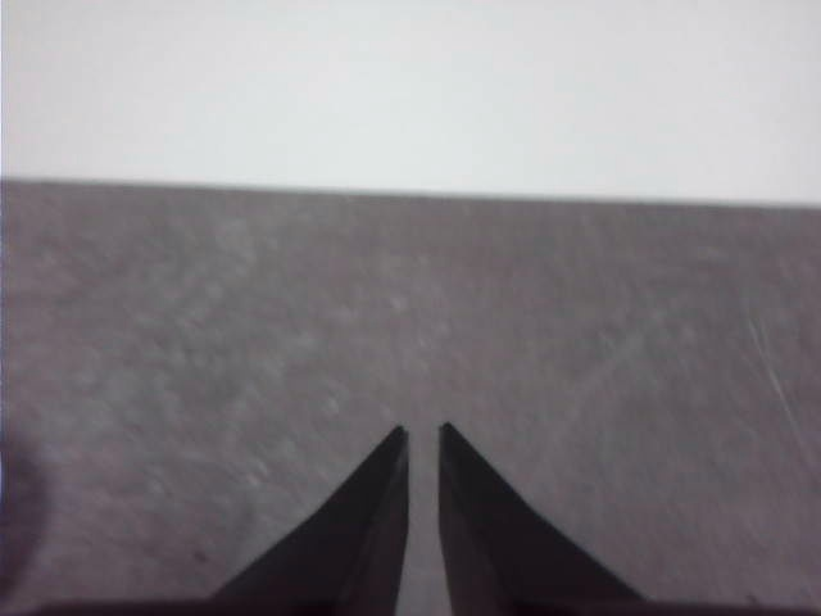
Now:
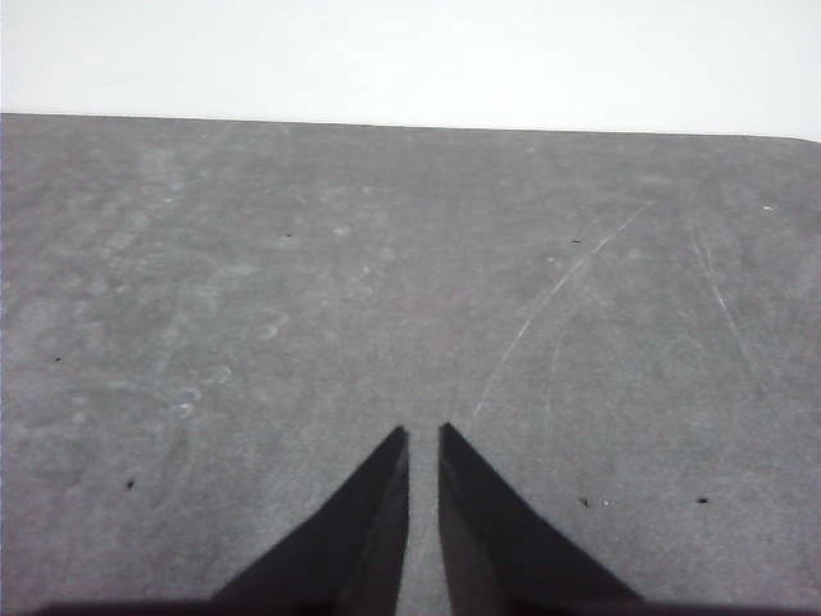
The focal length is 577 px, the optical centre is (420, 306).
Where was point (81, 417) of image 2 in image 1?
[157, 488]
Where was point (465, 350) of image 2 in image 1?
[514, 431]
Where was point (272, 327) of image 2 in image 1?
[331, 400]
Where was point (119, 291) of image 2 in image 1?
[194, 360]
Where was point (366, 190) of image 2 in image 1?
[422, 261]
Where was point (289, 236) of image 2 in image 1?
[349, 308]
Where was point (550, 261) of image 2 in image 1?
[602, 337]
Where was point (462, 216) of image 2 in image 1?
[514, 289]
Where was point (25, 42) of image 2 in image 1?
[118, 121]
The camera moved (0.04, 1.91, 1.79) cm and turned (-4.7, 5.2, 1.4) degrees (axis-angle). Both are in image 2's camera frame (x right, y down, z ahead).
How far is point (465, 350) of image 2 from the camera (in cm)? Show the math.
Match in image 1: (514, 431)
Lens distortion: small
Corrected for the turn = (514, 431) rotated by (4.7, -5.2, -1.4) degrees = (462, 379)
Disparity in y = 379 - 350 = 29 px
Pixels from centre = 379 - 306 = 73 px
Depth = (focal length · move down - pixels from centre · move ahead) / disparity = (577 · 1.91 - 73 · 1.79) / 29 = (1102.07 - 130.67) / 29 = 971.4 / 29 = 33.5 cm
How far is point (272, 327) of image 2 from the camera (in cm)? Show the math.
Match in image 1: (331, 400)
Lens distortion: small
Corrected for the turn = (331, 400) rotated by (4.7, -5.2, -1.4) degrees = (279, 356)
Disparity in y = 356 - 327 = 29 px
Pixels from centre = 356 - 306 = 50 px
Depth = (focal length · move down - pixels from centre · move ahead) / disparity = (577 · 1.91 - 50 · 1.79) / 29 = (1102.07 - 89.5) / 29 = 1012.57 / 29 = 34.9 cm
